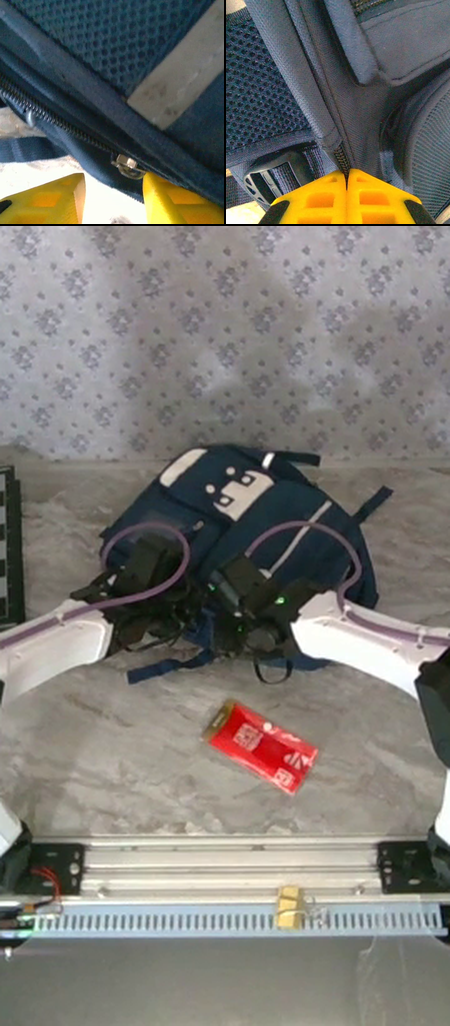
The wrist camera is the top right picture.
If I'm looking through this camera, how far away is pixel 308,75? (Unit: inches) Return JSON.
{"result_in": 3}
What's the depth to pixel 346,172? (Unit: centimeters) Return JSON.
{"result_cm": 8}
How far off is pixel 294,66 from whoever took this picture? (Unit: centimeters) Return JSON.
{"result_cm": 7}
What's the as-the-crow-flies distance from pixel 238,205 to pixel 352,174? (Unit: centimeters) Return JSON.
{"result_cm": 13}
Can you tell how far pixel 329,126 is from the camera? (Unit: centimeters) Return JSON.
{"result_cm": 8}
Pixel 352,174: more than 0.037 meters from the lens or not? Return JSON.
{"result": true}
